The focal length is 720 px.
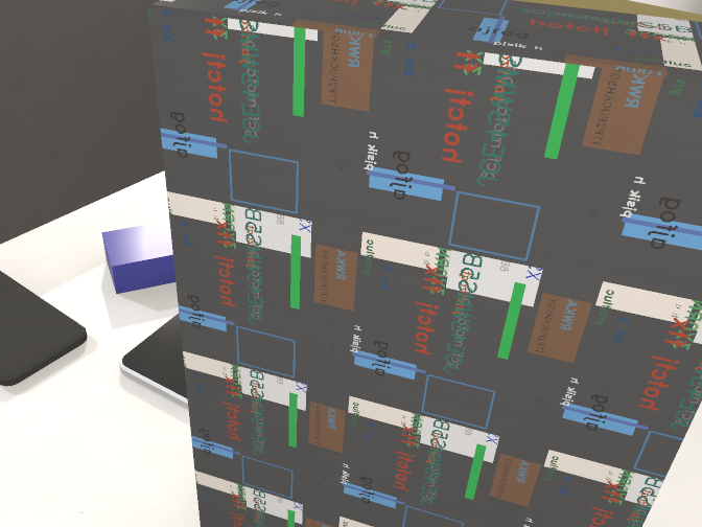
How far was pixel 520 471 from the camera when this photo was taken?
0.28 metres

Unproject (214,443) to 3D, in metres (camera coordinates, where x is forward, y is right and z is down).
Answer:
(0.323, -0.062, 0.081)

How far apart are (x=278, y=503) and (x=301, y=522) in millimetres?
14

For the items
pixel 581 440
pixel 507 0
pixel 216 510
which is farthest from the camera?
pixel 216 510

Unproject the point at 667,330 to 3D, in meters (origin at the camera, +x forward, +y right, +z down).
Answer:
(0.225, 0.096, 0.020)

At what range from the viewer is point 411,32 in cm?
20.4

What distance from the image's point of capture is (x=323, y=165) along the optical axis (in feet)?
0.75

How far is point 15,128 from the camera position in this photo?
877 mm

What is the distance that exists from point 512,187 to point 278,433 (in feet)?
0.50

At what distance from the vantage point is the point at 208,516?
35.6 centimetres

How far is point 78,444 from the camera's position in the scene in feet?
1.39

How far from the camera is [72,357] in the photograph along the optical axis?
1.592ft

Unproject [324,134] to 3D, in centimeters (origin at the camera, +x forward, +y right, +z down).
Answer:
(22.2, -0.8, -4.0)

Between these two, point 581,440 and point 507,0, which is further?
point 581,440

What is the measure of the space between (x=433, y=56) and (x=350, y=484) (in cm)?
18.8

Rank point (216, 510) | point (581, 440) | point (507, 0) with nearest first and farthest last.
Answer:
1. point (507, 0)
2. point (581, 440)
3. point (216, 510)

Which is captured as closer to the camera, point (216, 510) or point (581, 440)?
point (581, 440)

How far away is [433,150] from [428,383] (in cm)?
9.2

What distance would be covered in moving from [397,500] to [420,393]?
6.4 centimetres

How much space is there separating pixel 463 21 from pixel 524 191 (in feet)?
0.18

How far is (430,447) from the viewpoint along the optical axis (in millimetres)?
283

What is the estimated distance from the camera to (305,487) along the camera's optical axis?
0.32 m
